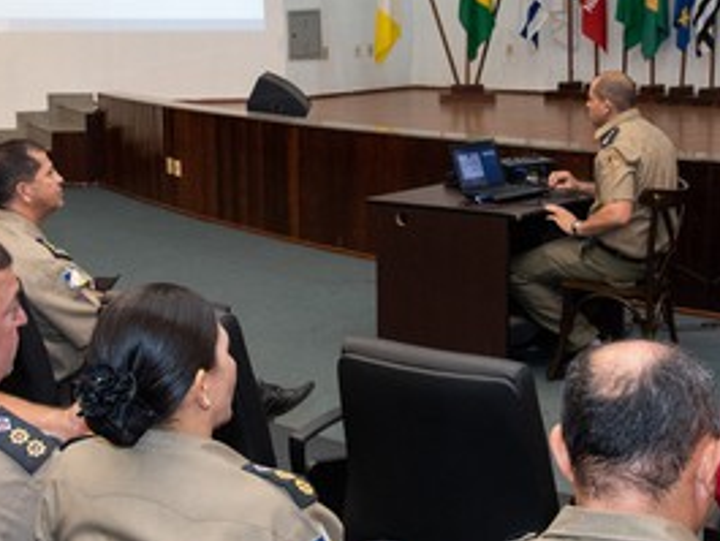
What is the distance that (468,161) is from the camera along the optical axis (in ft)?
15.5

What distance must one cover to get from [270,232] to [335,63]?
5.04 m

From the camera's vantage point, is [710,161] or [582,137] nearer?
[710,161]

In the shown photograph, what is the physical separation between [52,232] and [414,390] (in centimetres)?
547

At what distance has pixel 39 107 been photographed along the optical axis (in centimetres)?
955

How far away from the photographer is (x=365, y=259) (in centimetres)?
654

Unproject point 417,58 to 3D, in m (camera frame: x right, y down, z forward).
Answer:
(0.59, -2.20, 12.81)

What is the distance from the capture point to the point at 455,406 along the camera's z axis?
221 centimetres

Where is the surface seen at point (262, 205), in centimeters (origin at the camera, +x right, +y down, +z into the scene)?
(-58, -38, 724)

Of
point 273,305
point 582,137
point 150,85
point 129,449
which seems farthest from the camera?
point 150,85

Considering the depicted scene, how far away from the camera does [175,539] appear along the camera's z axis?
1.43 meters

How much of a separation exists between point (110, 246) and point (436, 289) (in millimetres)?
2873

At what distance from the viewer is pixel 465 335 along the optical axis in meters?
4.63

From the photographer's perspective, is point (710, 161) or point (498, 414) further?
point (710, 161)

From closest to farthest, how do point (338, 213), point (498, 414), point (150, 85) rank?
point (498, 414) < point (338, 213) < point (150, 85)

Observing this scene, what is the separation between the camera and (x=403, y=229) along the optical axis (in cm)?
471

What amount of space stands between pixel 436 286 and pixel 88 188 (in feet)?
16.1

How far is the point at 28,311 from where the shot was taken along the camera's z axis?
3.02 metres

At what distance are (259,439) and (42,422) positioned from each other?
1.44 ft

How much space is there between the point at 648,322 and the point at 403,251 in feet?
3.07

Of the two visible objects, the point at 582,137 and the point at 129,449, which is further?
the point at 582,137

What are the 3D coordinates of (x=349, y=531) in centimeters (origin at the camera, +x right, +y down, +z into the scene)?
(-2, 53, 256)

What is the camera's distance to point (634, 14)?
10563 mm
